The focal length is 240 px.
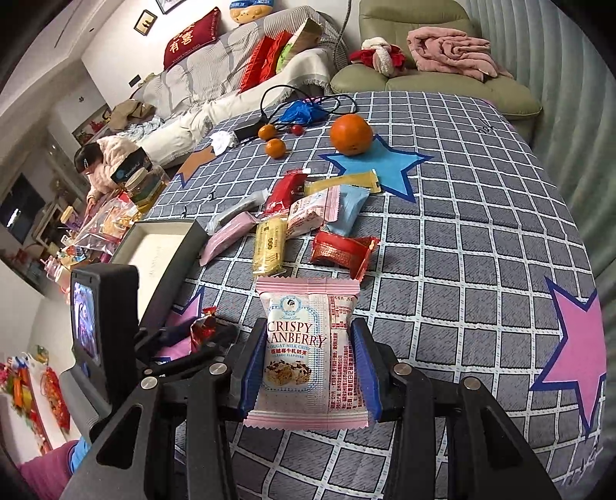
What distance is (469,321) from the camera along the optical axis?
0.17m

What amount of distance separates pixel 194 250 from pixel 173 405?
270 millimetres

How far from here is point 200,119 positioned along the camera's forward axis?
1.19 metres

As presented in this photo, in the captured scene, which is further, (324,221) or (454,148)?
(454,148)

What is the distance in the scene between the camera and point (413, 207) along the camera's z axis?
0.25 meters

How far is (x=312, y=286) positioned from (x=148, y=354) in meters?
0.18

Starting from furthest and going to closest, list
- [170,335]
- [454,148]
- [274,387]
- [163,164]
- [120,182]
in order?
1. [163,164]
2. [120,182]
3. [454,148]
4. [170,335]
5. [274,387]

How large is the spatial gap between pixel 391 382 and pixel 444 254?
183 mm

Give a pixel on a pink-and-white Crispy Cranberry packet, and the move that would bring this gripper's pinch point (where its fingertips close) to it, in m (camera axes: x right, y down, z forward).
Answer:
(308, 349), offset (-0.002, 0.002, -0.029)

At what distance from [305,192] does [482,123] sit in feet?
1.27

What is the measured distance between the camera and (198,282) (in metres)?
0.28

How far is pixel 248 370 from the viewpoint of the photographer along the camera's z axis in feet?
0.25

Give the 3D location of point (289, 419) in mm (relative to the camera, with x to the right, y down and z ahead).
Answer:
(-9, 68, 87)

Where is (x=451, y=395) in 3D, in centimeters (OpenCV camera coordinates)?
(4.8, 4.5, 6.1)

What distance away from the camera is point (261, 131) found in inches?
16.44

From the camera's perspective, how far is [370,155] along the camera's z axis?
1.054ft

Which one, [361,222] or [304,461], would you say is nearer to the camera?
[304,461]

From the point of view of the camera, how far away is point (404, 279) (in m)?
0.21
